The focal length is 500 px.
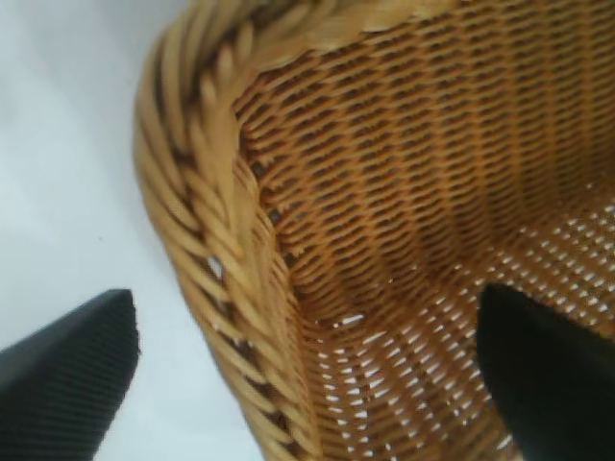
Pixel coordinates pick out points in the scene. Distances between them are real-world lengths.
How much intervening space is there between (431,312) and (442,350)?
0.02 meters

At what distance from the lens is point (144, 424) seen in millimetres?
220

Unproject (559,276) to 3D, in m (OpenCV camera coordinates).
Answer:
(0.121, 0.029, 0.245)

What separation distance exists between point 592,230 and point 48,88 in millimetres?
258

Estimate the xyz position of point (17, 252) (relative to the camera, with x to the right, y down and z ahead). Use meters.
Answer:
(-0.104, 0.012, 0.175)

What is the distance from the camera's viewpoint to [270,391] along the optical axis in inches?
4.94

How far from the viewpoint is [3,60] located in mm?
156

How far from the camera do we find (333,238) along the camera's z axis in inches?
8.67

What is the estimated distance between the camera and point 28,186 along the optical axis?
0.17m

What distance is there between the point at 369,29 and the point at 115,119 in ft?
0.33

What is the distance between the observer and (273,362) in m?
0.12

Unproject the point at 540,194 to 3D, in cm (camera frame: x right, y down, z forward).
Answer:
(12.0, -1.2, 26.4)

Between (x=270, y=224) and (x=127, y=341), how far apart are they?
0.306 feet

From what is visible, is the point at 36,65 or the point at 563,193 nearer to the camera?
the point at 36,65

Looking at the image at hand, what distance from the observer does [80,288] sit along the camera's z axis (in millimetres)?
188

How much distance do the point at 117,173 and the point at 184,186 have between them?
0.279ft

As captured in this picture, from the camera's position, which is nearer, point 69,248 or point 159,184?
point 159,184

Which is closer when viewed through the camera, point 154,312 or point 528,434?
point 528,434

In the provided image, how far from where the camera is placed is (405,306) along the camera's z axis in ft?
0.81

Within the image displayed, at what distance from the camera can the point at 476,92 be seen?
0.22m

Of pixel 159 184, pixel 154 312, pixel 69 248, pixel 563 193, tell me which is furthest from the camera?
pixel 563 193

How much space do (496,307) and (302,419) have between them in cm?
6.0

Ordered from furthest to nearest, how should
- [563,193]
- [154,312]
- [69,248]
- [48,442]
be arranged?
[563,193], [154,312], [69,248], [48,442]
